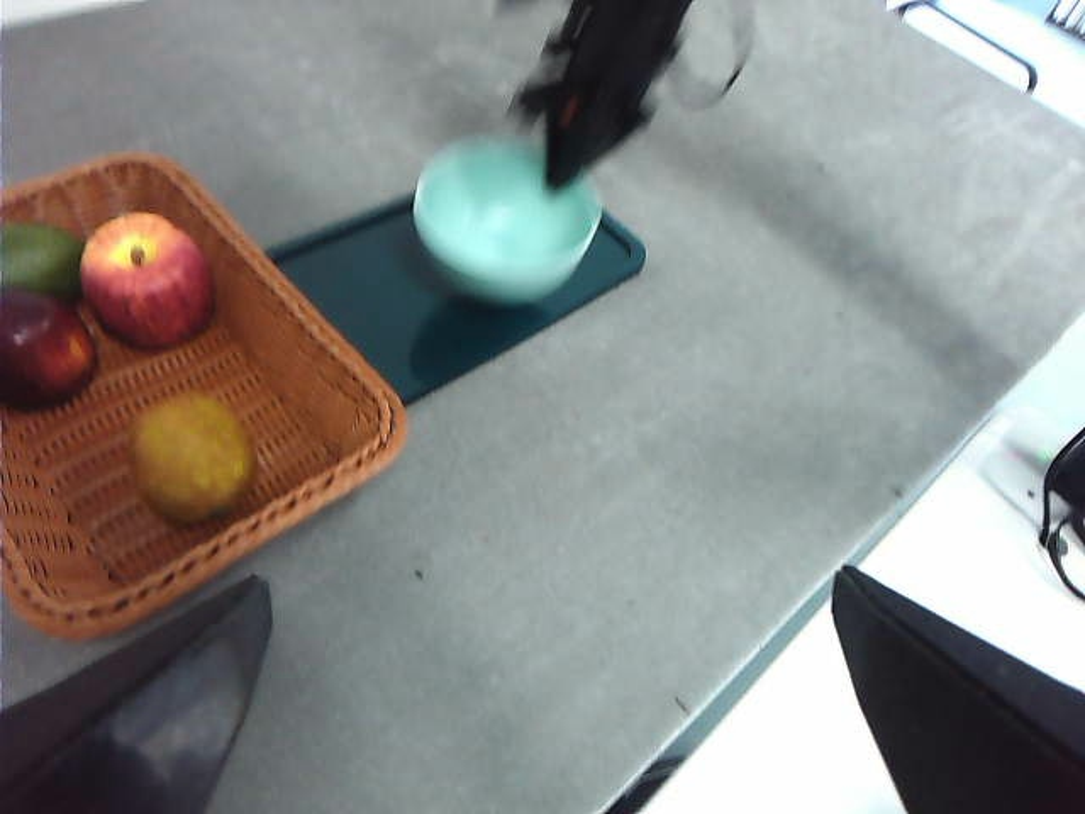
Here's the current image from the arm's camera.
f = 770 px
Operator: Confirm or deny: the apple seen at (146, 280) is wider than 10 cm. (Y/N)
Robot: N
Operator: Now find how far the wicker basket seen at (324, 348) is from the yellowish fruit seen at (195, 455). [centimeters]
Robot: 8.8
